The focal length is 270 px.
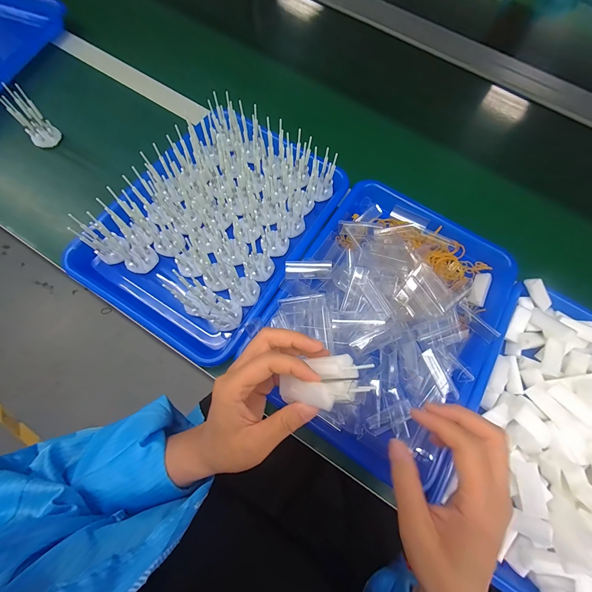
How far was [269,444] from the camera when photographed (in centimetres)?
20.7

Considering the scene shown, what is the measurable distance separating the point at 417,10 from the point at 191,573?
200.9 cm

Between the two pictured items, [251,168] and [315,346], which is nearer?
[315,346]

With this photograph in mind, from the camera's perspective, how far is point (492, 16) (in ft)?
3.681

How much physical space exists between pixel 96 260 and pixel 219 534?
366 mm

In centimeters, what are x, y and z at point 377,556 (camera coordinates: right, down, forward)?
(10.5, 33.6, 35.4)

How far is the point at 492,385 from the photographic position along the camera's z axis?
32.1 centimetres

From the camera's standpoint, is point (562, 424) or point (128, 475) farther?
point (562, 424)

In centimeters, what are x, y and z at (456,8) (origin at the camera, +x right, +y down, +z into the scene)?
(67.5, -121.4, 115.6)

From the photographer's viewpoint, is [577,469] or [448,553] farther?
[577,469]

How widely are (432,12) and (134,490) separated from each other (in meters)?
1.953

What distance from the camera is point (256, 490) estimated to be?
0.335 m

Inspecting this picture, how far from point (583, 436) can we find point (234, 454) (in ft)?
1.187

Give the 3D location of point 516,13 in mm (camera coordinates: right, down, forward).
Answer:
(886, -1137, 1103)

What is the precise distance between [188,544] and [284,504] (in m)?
0.109

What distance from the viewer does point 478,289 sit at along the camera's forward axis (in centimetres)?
36.5

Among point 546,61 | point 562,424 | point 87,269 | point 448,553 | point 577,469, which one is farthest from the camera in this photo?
point 546,61

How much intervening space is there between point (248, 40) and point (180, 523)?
1.690 m

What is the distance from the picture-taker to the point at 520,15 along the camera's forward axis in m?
1.107

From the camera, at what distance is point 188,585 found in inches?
10.94

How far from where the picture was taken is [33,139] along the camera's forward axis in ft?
1.343

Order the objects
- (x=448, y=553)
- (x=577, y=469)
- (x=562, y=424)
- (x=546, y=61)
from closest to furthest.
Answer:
(x=448, y=553)
(x=577, y=469)
(x=562, y=424)
(x=546, y=61)

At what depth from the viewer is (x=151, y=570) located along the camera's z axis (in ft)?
0.567
